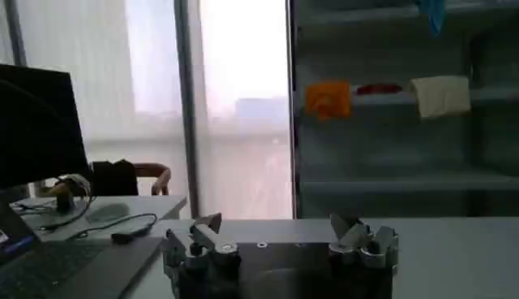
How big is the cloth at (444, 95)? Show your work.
Real size ≈ 19.5 cm
Edge pixels: (418, 98), (469, 93)
Size in pixels = √((469 - 418)² + (98 - 93)²) = 51 px
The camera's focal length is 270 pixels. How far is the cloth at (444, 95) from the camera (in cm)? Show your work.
Depth = focal length · real size / size in pixels = 270 · 19.5 / 51 = 103.2 cm
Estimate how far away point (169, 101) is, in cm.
182.1
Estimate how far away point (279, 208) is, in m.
1.79
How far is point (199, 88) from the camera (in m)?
1.77
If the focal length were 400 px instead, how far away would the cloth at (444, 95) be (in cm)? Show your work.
Depth = focal length · real size / size in pixels = 400 · 19.5 / 51 = 152.9 cm
